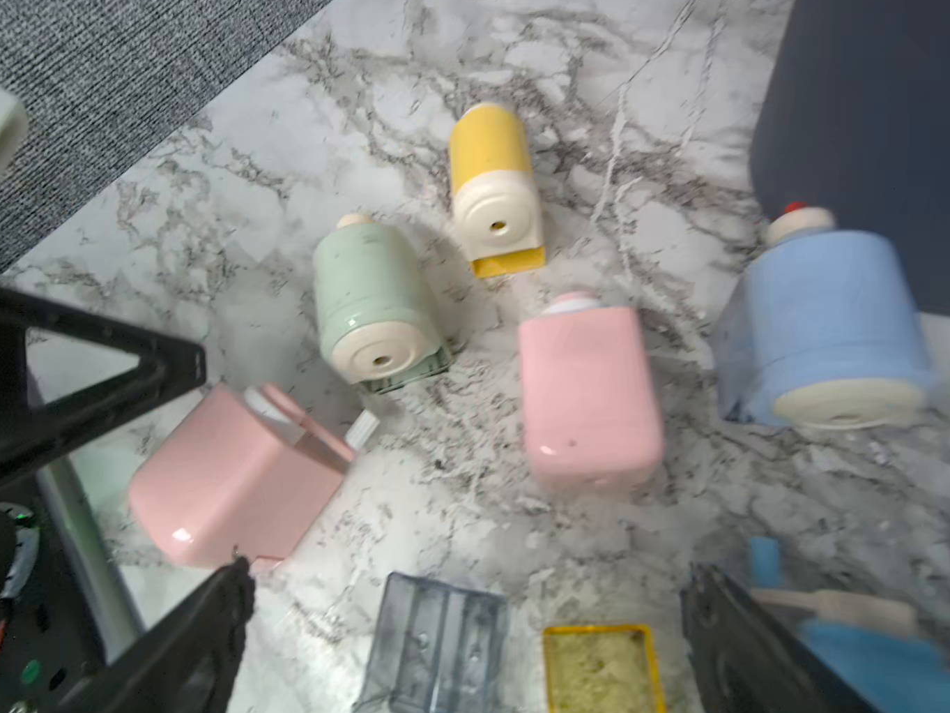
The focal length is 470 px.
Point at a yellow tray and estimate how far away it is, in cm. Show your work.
Pixel: (605, 691)
Edges: (546, 698), (662, 689)
Span in pixels = √((662 - 546)² + (698 - 689)²) = 116 px
Physical span ≈ 5.1 cm
Distance from the camera = focal length × physical span / span in pixels = 470 × 5.1 / 116 = 20.7 cm
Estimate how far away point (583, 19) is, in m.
0.418
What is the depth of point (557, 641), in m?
0.219
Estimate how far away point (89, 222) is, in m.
0.439
